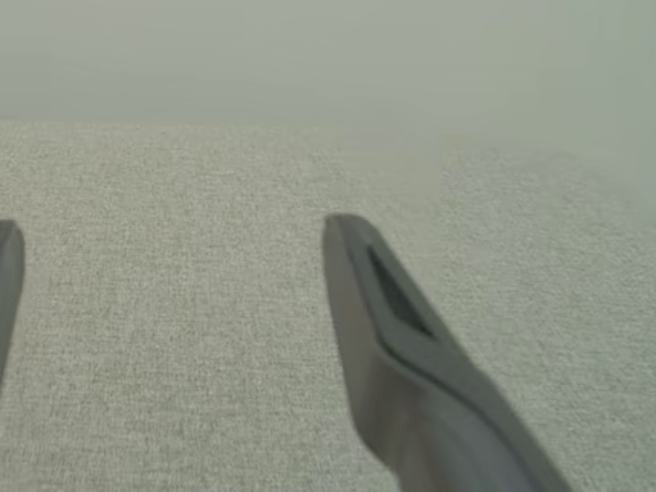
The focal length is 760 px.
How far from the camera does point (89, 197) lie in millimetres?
375

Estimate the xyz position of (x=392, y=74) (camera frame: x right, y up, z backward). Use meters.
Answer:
(0.067, 0.185, -0.838)

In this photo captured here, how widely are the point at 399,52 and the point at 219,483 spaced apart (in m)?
0.649

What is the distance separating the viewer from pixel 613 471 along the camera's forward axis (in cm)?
29.7

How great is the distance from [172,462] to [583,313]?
0.206 meters

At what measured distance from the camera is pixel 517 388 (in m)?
0.321

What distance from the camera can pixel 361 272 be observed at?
0.322 feet

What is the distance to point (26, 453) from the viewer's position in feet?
0.792

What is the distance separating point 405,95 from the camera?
2.810 feet

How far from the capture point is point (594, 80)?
891mm

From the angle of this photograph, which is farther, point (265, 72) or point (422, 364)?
point (265, 72)

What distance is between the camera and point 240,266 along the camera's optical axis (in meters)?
0.348

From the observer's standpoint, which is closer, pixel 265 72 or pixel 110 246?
pixel 110 246

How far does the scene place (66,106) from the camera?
2.572 ft

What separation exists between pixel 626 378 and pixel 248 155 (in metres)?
0.223

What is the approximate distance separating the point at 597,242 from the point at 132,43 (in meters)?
0.509

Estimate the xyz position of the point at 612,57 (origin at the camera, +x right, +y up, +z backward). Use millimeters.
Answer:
(295, 203, -878)

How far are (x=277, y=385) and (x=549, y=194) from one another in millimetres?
247

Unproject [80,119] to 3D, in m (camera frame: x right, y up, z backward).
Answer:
(-0.270, 0.138, -0.797)

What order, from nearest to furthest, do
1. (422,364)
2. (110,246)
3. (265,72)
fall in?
1. (422,364)
2. (110,246)
3. (265,72)

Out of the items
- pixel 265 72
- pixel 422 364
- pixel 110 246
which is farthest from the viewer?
pixel 265 72
